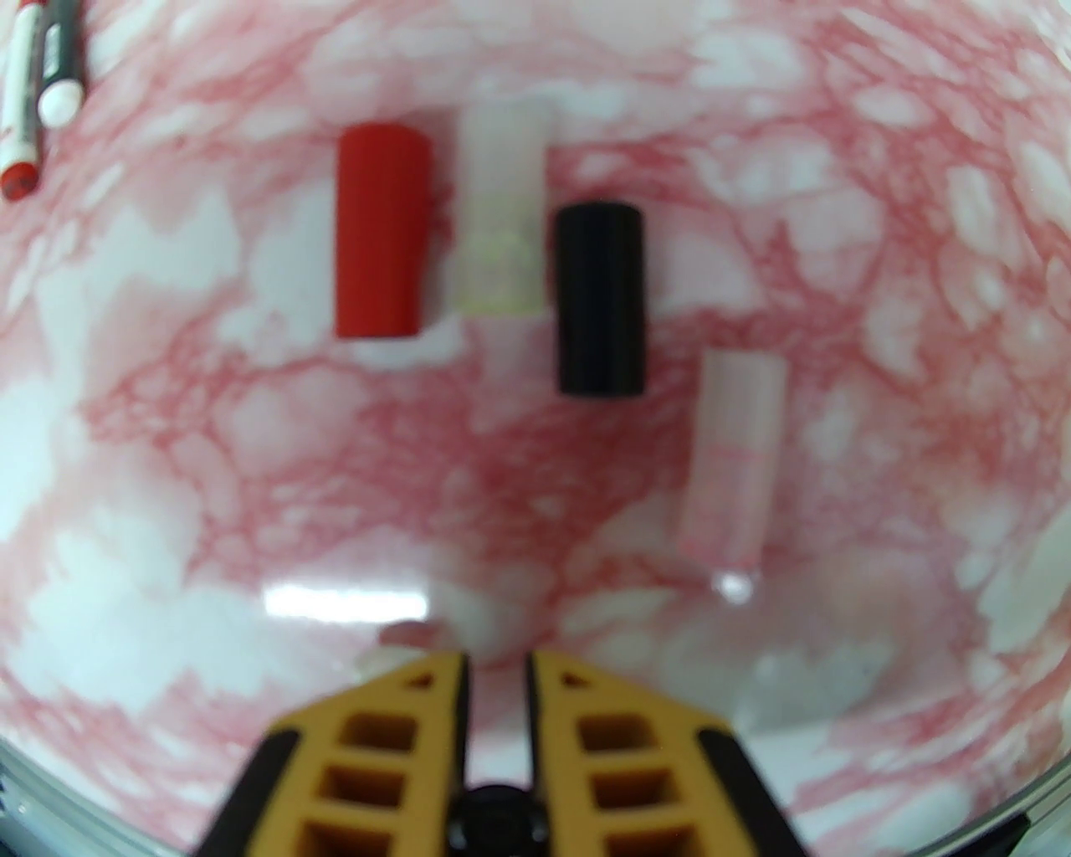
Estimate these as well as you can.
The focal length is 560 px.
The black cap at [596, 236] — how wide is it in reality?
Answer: The black cap at [596, 236] is roughly 14 mm across.
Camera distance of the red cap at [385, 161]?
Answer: The distance between the camera and the red cap at [385, 161] comes out to 87 mm.
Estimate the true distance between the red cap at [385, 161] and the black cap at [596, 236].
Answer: As the crow flies, the red cap at [385, 161] to the black cap at [596, 236] is 38 mm.
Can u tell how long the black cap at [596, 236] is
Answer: The longest side of the black cap at [596, 236] is approximately 31 mm.
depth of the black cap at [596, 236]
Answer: The photo places the black cap at [596, 236] at a depth of 84 mm.
